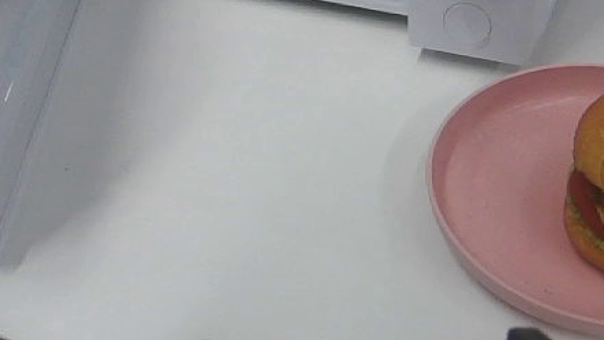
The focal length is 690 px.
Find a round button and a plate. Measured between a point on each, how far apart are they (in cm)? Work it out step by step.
Round button: at (465, 22), depth ~ 49.7 cm
Plate: at (498, 165), depth ~ 45.7 cm
Offset across the image ~ 10.6 cm
Depth offset = 49.7 - 45.7 = 4.0 cm
Straight-line distance = sqrt(offset across the image**2 + depth offset**2) = sqrt(10.6**2 + 4.0**2) = 11.3 cm
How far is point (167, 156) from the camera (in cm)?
50.0
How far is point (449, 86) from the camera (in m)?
0.525
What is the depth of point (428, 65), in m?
0.542
